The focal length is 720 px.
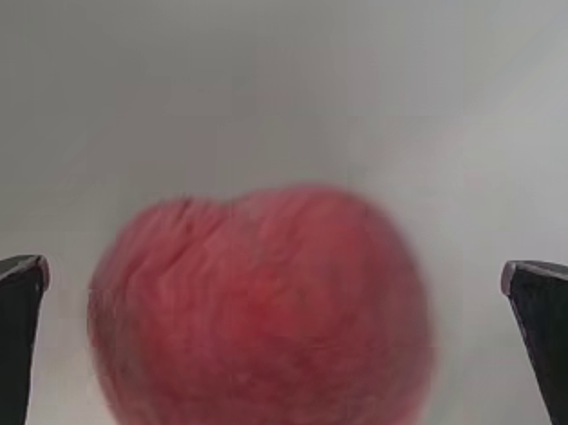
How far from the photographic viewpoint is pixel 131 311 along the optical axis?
10.5 centimetres

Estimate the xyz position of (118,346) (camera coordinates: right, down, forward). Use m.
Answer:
(-0.025, 0.020, 0.106)

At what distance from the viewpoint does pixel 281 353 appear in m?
0.10

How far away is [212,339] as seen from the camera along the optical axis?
3.98 inches

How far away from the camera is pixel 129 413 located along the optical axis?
0.11 metres

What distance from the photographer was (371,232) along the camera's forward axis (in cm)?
11.4

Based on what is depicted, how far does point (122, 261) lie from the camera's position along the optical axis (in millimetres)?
109

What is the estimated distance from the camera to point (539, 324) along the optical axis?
0.10 m

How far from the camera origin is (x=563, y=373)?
9.2 centimetres

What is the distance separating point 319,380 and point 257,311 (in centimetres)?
1.3

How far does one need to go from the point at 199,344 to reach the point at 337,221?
0.093 ft

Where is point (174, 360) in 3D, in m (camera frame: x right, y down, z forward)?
(-0.016, 0.021, 0.101)

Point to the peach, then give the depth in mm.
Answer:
(261, 342), 102 mm
